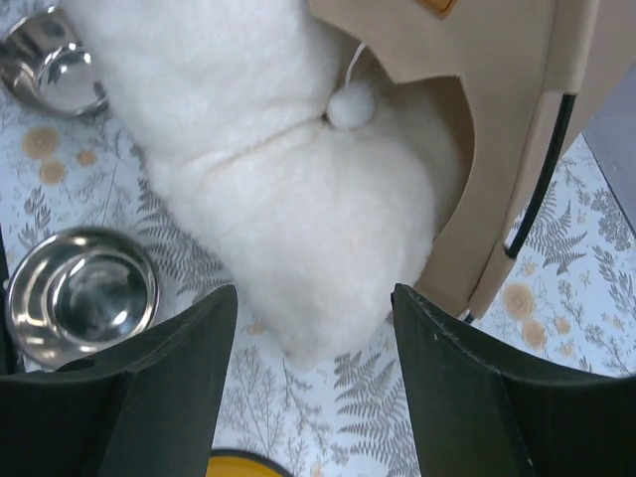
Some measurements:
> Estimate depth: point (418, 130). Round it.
33 cm
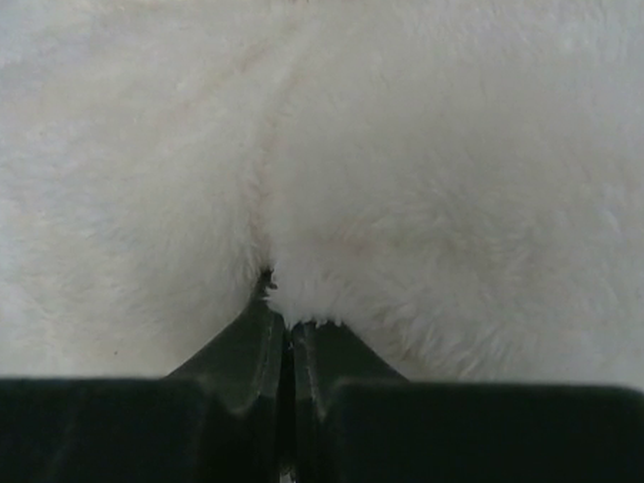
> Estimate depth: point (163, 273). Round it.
13 cm
